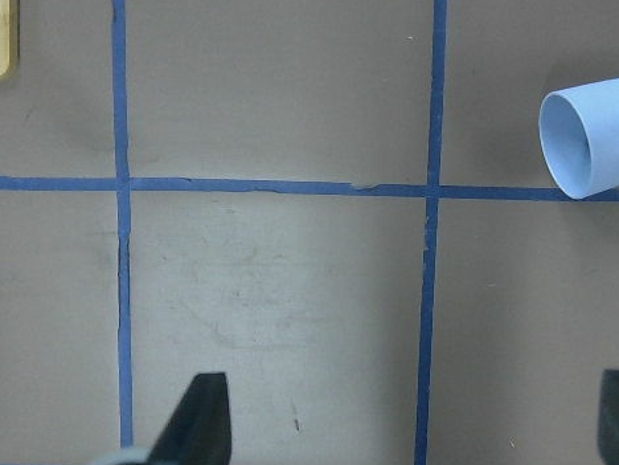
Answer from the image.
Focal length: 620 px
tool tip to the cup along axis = 10.5 in
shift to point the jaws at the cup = Right: 5.7 in; up: 2.1 in
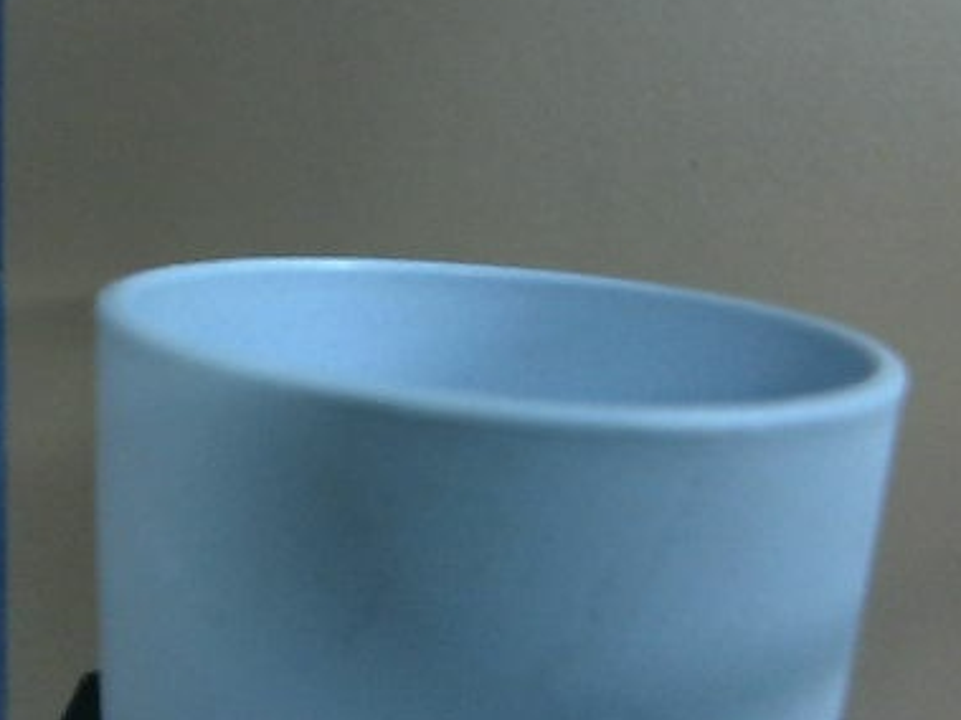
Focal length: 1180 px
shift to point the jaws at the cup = Right: 0.0 in; up: 1.6 in
